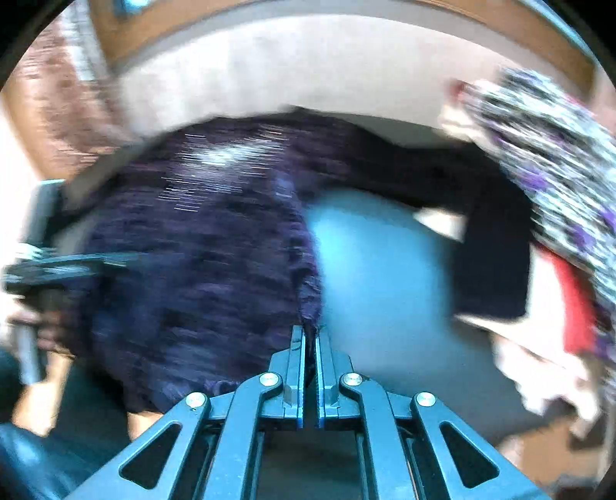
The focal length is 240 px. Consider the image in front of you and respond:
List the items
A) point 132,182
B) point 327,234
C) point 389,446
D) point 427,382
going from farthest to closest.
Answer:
1. point 132,182
2. point 327,234
3. point 427,382
4. point 389,446

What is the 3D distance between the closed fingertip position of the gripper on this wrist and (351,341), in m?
0.054

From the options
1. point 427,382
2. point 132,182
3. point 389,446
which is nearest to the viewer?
point 389,446

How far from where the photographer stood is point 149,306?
0.188 meters

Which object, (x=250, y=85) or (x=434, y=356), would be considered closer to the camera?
(x=434, y=356)

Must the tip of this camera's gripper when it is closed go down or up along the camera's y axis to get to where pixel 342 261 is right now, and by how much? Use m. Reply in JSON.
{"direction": "up", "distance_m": 0.039}

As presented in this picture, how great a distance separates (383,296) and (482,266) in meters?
0.108

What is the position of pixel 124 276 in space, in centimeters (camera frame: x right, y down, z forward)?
(-20.5, 1.4, 20.7)

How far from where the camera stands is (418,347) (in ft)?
0.519

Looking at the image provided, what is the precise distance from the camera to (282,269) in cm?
20.0

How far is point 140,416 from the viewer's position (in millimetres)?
136

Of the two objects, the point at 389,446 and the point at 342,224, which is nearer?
the point at 389,446

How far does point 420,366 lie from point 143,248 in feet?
1.005

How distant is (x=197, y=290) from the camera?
7.72 inches

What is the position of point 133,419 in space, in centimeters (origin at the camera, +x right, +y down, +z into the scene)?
(-15.6, 14.0, 13.4)

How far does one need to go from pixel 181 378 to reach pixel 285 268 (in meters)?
0.128

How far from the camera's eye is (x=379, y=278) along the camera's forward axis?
0.194 metres

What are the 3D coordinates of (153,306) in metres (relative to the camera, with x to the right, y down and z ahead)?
(-0.146, 0.040, 0.187)

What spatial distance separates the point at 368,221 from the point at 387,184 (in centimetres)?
6.5

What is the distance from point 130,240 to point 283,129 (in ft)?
0.970

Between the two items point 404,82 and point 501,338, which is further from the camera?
point 404,82

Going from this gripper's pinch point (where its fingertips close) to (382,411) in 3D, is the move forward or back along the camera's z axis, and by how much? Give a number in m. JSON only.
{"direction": "back", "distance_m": 0.071}

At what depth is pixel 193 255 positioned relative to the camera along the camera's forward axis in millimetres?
219

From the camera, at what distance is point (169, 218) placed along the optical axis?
0.255 m

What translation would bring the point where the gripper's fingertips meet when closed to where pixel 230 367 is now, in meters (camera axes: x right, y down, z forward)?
(-0.057, 0.040, 0.028)

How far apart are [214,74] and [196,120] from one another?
6.28 inches

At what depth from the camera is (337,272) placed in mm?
201
